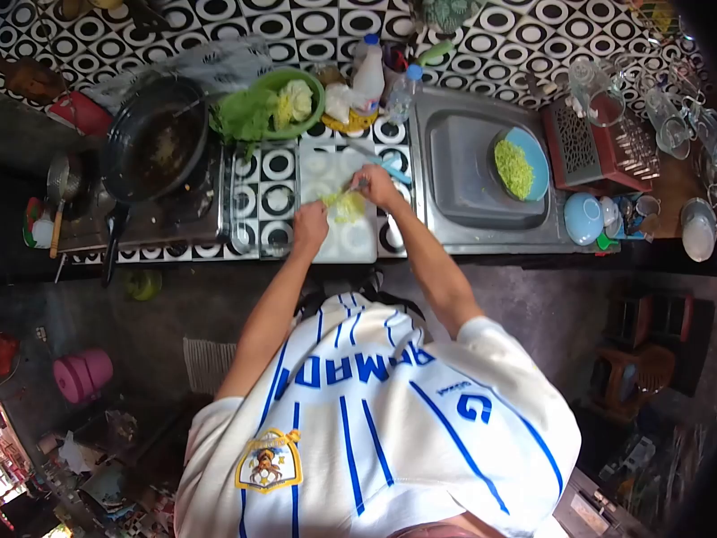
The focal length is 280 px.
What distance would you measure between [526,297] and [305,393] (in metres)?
1.90

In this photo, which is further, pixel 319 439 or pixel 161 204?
pixel 161 204

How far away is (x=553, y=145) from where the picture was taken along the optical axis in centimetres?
70.7

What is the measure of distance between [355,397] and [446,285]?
0.794ft

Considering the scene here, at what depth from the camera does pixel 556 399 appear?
20.1 cm

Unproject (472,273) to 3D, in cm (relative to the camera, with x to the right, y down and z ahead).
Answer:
(70.3, 2.8, 160.3)

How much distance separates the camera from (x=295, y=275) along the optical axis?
1.632 feet

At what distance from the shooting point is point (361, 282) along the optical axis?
1.59 m

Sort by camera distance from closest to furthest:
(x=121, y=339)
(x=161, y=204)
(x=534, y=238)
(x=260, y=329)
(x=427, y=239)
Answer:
(x=260, y=329), (x=427, y=239), (x=161, y=204), (x=534, y=238), (x=121, y=339)

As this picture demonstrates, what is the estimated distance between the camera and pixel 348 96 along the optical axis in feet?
1.86

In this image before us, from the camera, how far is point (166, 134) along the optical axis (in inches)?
19.07

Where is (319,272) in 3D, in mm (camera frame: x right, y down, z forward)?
(-239, 23, 1685)

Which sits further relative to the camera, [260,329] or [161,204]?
[161,204]

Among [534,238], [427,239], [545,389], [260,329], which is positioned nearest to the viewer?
[545,389]

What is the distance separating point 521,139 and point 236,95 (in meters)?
0.77

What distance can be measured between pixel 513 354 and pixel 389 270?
119.2cm

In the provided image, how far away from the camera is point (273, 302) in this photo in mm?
440

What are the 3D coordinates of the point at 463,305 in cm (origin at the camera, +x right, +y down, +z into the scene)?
(16.2, 5.6, 40.3)

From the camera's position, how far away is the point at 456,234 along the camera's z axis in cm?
72.1

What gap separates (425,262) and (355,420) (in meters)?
0.30

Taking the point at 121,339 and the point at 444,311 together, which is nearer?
the point at 444,311

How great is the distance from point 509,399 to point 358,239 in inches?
21.13

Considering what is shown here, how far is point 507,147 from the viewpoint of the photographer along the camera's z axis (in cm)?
63.9
